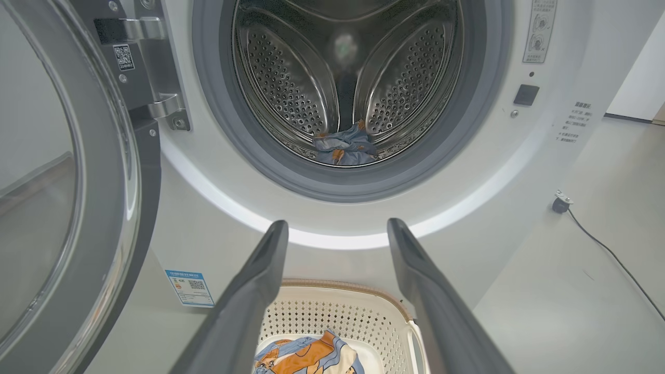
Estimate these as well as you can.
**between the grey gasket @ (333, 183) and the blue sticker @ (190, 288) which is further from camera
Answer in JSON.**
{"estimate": "blue sticker"}

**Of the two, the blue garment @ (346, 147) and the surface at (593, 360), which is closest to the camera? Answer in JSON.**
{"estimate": "blue garment @ (346, 147)"}

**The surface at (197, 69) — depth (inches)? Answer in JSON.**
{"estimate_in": 10.2}

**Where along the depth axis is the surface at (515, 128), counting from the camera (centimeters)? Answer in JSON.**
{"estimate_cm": 31.0}

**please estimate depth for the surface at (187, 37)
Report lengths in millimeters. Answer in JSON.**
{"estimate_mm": 245}

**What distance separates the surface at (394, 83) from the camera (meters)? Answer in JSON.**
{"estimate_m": 0.562}

